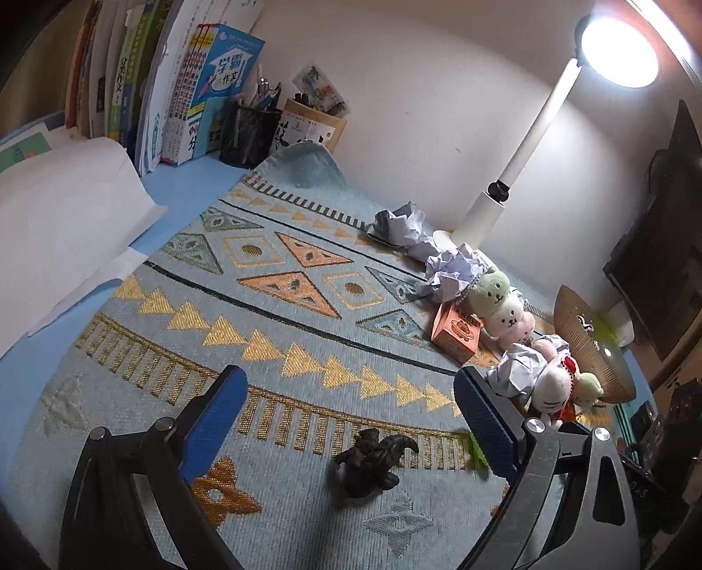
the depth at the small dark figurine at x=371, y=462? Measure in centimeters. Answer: 12 centimeters
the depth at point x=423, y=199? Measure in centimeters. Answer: 44 centimeters
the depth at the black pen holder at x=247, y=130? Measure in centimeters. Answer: 33 centimeters
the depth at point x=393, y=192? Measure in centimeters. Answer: 44 centimeters
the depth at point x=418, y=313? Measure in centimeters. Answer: 26 centimeters
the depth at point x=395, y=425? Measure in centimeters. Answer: 16 centimeters
